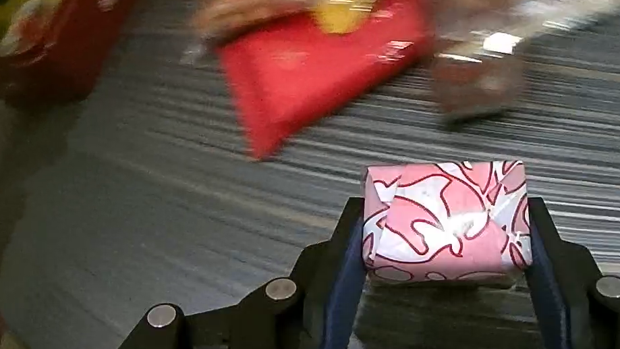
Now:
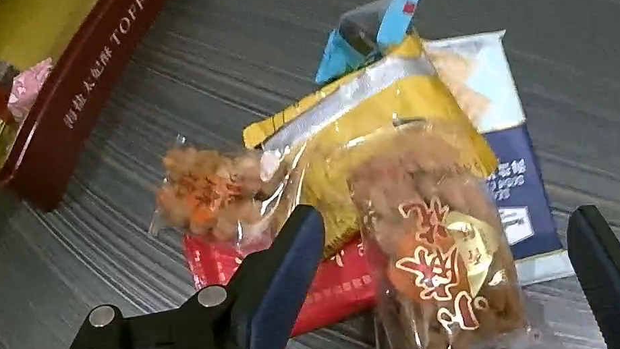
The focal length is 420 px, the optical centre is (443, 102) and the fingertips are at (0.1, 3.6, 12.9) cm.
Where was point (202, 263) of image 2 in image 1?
[243, 74]
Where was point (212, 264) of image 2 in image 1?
[254, 71]
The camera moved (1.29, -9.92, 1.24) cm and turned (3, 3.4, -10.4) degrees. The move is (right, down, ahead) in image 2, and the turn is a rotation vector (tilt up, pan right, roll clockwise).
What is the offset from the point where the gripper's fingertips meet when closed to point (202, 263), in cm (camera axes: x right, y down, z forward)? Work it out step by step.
Same point in image 1: (243, 74)
Lens distortion: too large to triangulate
Depth ≈ 15.5 cm
Right of the camera ≈ -10.8 cm
Down from the camera ≈ 7.2 cm
From the fingertips = (right, down, depth) − fingertips = (-10.8, 7.2, 15.5) − (0.1, 3.6, 12.9) = (-10.9, 3.6, 2.6) cm
Between the fingers? no
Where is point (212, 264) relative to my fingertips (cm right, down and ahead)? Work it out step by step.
Same point in image 1: (254, 71)
Lens distortion: too large to triangulate
Depth ≈ 15.4 cm
Right of the camera ≈ -10.1 cm
Down from the camera ≈ 7.1 cm
From the fingertips = (right, down, depth) − fingertips = (-10.1, 7.1, 15.4) − (0.1, 3.6, 12.9) = (-10.2, 3.5, 2.5) cm
Between the fingers? no
